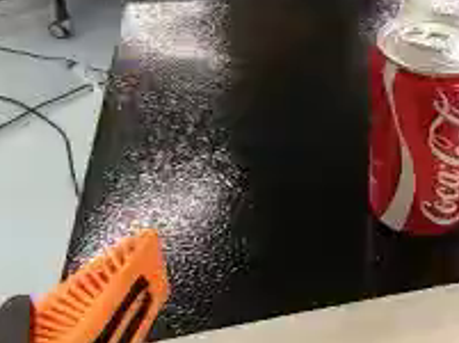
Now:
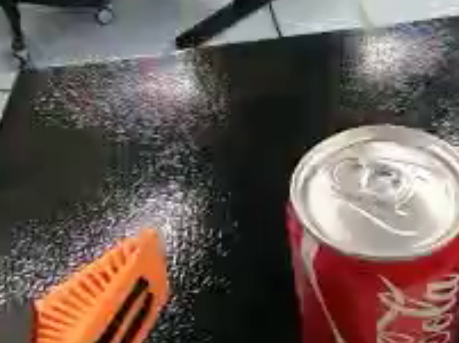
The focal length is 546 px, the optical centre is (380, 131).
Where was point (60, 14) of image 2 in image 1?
out of view
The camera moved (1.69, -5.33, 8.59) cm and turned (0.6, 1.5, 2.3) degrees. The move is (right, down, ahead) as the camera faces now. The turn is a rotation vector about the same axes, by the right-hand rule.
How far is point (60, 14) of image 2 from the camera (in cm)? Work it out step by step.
Match in image 1: out of view, so can't triangulate
Depth by eye ≈ 214.7 cm
